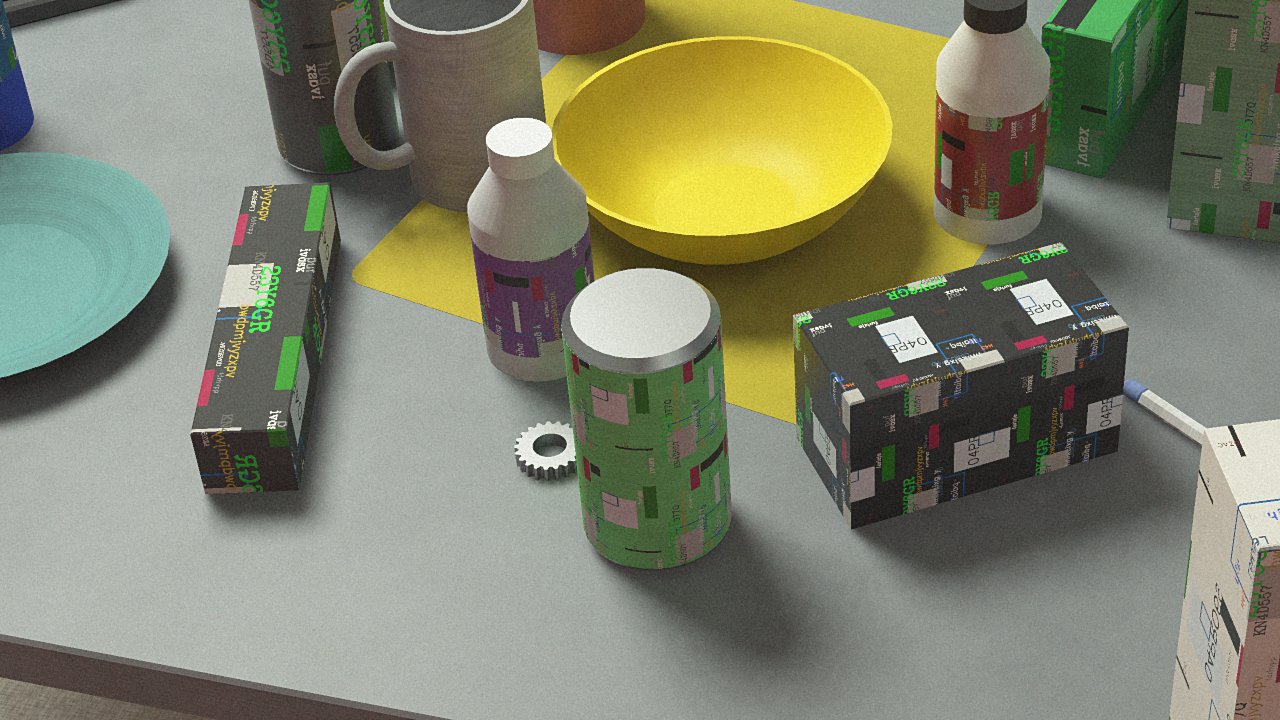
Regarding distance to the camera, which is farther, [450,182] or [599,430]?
[450,182]

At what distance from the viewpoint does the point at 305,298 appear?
1141 mm

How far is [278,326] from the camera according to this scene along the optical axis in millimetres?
1126

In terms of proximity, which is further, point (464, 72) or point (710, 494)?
point (464, 72)

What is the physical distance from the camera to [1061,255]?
1.07 meters

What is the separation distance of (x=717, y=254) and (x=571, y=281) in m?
0.08

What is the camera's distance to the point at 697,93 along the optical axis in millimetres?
1268

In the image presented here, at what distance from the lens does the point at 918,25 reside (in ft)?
4.45

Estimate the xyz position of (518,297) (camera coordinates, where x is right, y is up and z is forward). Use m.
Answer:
(-0.056, 0.029, 1.110)

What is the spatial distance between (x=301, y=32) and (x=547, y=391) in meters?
0.24

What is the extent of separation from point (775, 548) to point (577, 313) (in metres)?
0.15

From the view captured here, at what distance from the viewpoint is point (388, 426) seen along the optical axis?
1.13 metres

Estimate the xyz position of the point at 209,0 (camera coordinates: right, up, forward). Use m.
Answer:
(-0.256, 0.214, 1.424)

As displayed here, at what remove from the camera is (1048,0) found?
1366 millimetres

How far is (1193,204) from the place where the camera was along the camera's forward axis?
1.19 meters

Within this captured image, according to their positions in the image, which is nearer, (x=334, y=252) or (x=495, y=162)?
(x=495, y=162)

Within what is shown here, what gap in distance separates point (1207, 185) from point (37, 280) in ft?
1.94

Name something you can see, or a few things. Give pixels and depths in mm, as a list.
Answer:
- box (958,383): 1019 mm
- gear (541,440): 1105 mm
